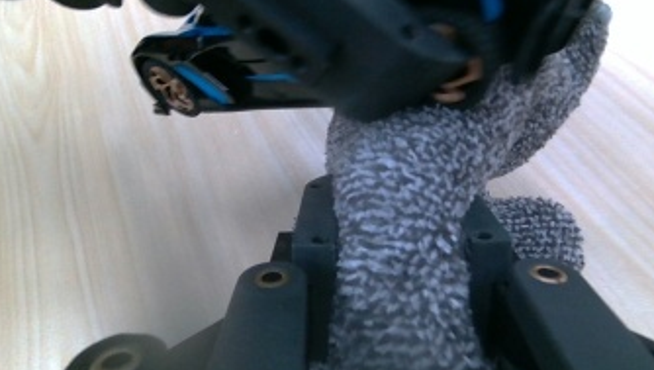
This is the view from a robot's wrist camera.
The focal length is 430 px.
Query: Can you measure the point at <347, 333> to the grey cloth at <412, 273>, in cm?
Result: About 1.4 centimetres.
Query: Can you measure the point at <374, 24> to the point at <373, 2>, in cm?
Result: About 0.4 centimetres.
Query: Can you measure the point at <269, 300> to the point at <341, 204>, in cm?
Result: About 2.2 centimetres.
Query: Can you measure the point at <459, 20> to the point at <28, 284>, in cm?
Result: About 22.5 centimetres.
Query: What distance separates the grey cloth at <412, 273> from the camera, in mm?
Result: About 68 millimetres.
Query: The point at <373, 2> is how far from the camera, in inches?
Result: About 2.5 inches.
